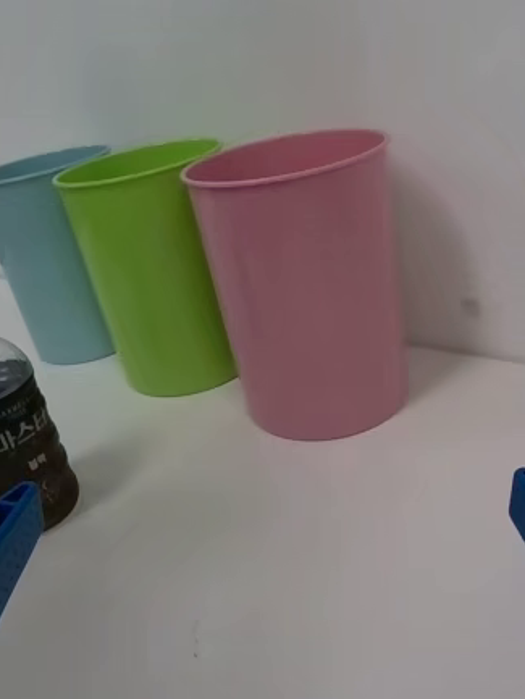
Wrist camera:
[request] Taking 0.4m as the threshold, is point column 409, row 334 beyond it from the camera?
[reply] yep
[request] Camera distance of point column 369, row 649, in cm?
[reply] 35cm
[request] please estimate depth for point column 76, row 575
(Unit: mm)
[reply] 444mm
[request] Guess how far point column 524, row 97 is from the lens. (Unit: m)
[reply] 0.46m
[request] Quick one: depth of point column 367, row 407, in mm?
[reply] 515mm
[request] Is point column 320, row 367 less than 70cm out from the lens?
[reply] yep
